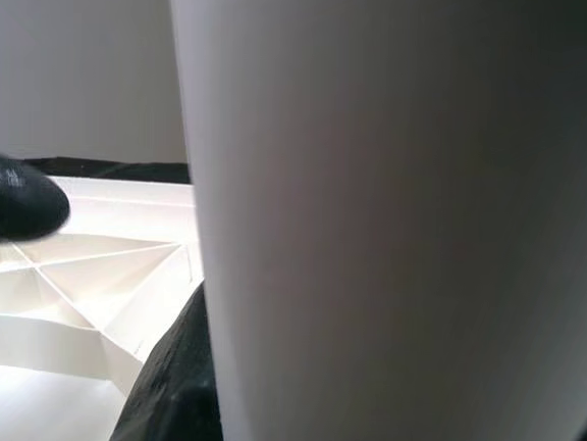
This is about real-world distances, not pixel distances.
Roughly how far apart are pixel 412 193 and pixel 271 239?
0.019 m

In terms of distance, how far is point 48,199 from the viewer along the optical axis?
0.325ft

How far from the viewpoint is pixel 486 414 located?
6.0cm

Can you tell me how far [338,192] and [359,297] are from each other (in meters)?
0.014

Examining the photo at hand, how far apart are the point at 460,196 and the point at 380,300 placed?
16 millimetres

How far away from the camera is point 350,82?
4.5 cm

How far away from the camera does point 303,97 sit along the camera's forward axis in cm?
4.7

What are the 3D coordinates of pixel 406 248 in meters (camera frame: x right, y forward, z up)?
(0.014, 0.050, -0.003)

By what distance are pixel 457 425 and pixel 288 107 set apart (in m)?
0.051

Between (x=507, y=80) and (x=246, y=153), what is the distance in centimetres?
3.0

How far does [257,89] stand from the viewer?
1.92 inches

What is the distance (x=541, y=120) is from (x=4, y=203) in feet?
0.356

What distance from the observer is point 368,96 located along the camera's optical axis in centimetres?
4.5

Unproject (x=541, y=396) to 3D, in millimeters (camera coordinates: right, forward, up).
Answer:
(36, 59, -26)

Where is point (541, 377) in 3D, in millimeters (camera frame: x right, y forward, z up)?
(35, 58, -22)

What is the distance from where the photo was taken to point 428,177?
47 millimetres

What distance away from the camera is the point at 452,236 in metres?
0.049

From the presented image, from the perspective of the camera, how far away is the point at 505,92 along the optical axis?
4.3 cm
